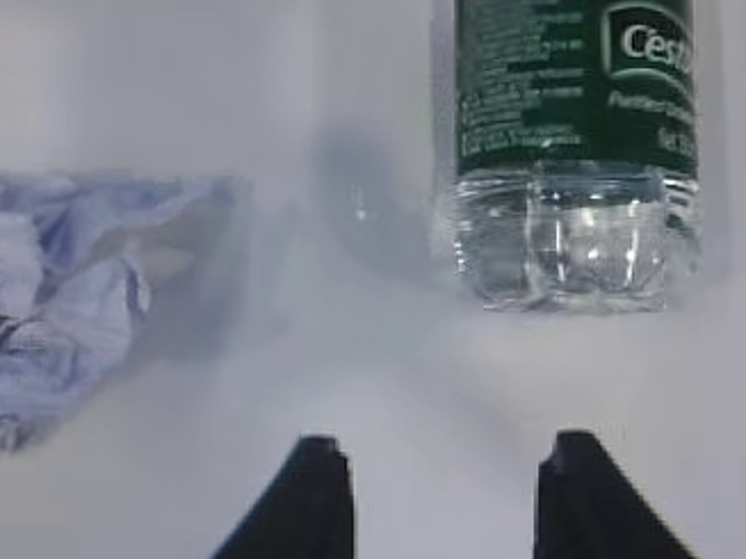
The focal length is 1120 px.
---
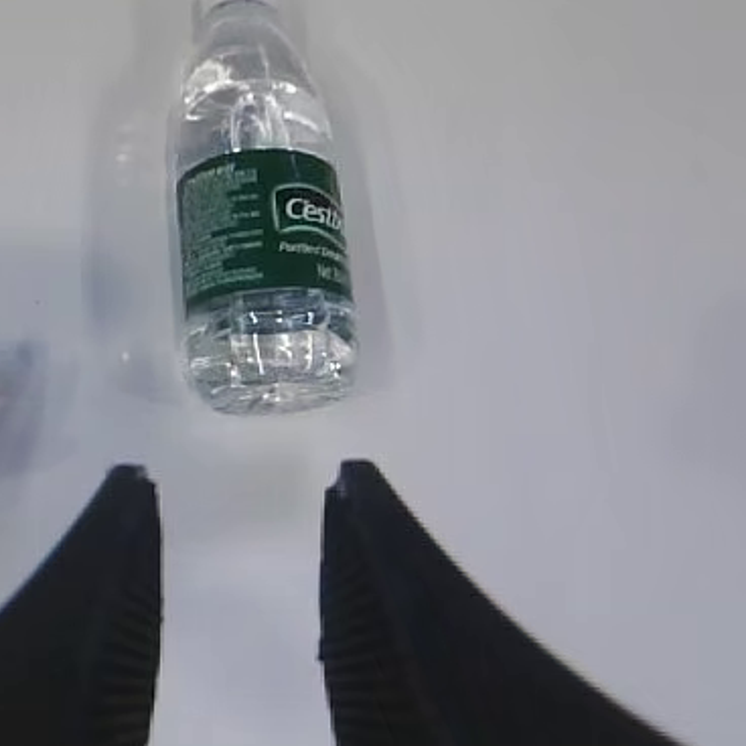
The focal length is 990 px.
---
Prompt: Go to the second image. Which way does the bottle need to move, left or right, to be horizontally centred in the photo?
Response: right

